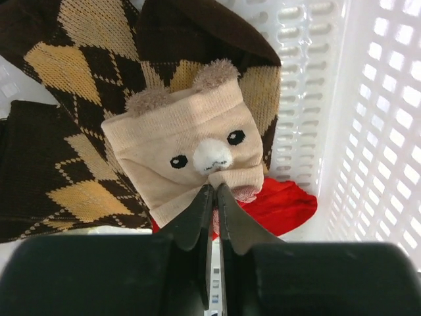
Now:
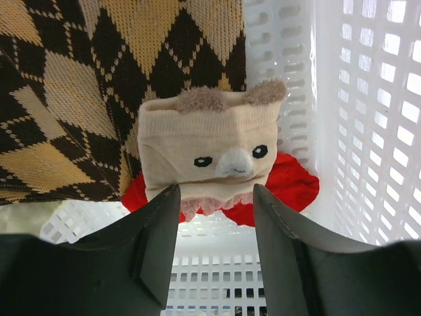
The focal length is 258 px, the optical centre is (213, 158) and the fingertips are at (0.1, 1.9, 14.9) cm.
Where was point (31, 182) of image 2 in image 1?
[78, 213]
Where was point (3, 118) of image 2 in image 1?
[57, 160]
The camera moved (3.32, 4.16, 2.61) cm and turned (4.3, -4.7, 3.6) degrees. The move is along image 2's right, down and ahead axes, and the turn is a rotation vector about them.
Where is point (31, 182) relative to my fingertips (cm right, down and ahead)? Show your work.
In image 1: (78, 213)
Lens distortion: small
With the camera's turn undone = (78, 213) rotated by (-4.3, 4.7, -3.6) degrees = (106, 239)
Disparity in x = 106 − 31 = 75 px
Pixels from centre = 106 − 213 = -107 px
Depth = (focal length × move right − pixels from centre × move ahead) ÷ disparity = (258 × 3.32 − (-107) × 2.61) ÷ 75 = (856.56 − (-279.27)) ÷ 75 = 1135.83 ÷ 75 = 15.1 cm
Right of the camera ≈ -10.8 cm
Down from the camera ≈ 1.4 cm
Offset = (right, down, depth) − fingertips = (-10.8, 1.4, 15.1) − (0.1, 1.9, 14.9) = (-10.9, -0.5, 0.2) cm
Between the fingers? no
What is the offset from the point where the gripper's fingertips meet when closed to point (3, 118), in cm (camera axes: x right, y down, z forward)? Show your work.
In image 1: (57, 160)
Lens distortion: small
With the camera's turn undone = (57, 160) rotated by (-4.3, 4.7, -3.6) degrees = (85, 188)
Disparity in x = 85 − 3 = 82 px
Pixels from centre = 85 − 213 = -128 px
Depth = (focal length × move right − pixels from centre × move ahead) ÷ disparity = (258 × 3.32 − (-128) × 2.61) ÷ 82 = (856.56 − (-334.08)) ÷ 82 = 1190.64 ÷ 82 = 14.5 cm
Right of the camera ≈ -12.0 cm
Down from the camera ≈ -2.3 cm
Offset = (right, down, depth) − fingertips = (-12.0, -2.3, 14.5) − (0.1, 1.9, 14.9) = (-12.1, -4.2, -0.4) cm
Between the fingers? no
